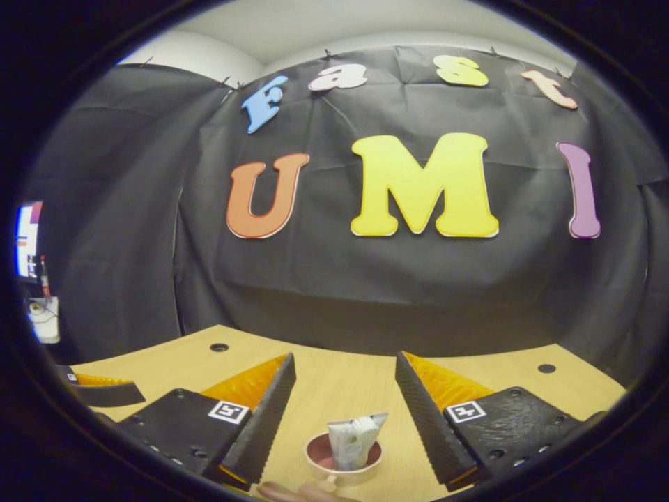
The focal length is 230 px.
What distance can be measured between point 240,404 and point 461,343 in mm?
560

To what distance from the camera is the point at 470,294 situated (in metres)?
0.445

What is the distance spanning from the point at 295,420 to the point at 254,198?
73.3 cm

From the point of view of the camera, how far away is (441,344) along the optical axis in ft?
1.542

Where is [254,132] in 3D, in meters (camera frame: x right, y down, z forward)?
(-0.350, -0.576, 0.788)

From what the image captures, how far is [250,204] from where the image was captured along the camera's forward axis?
724 millimetres

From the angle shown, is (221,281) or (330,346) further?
(221,281)

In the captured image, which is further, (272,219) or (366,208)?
(272,219)

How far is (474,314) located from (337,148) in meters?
0.656

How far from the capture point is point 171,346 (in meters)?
0.468

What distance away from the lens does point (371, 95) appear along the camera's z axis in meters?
0.591

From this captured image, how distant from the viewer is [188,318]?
75.5 cm

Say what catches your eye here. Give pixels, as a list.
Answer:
- toothpaste [354, 438]
- cup [350, 476]

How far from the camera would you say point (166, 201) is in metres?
0.736

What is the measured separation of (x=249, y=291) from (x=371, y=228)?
17.10 inches

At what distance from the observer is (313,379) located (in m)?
0.421

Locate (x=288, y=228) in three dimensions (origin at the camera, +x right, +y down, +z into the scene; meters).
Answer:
(-0.138, -0.076, 0.650)

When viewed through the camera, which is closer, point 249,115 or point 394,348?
point 394,348
